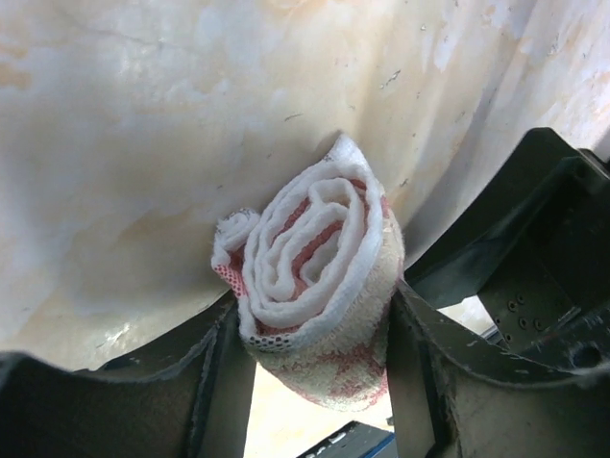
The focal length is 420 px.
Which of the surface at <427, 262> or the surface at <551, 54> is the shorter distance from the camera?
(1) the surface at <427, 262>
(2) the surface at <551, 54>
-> 1
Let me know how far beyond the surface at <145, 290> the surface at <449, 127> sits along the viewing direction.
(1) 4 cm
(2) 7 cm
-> 2
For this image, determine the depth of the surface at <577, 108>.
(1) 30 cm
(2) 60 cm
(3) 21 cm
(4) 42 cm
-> 1
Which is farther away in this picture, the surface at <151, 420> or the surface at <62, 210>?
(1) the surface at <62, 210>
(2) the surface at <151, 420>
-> 1
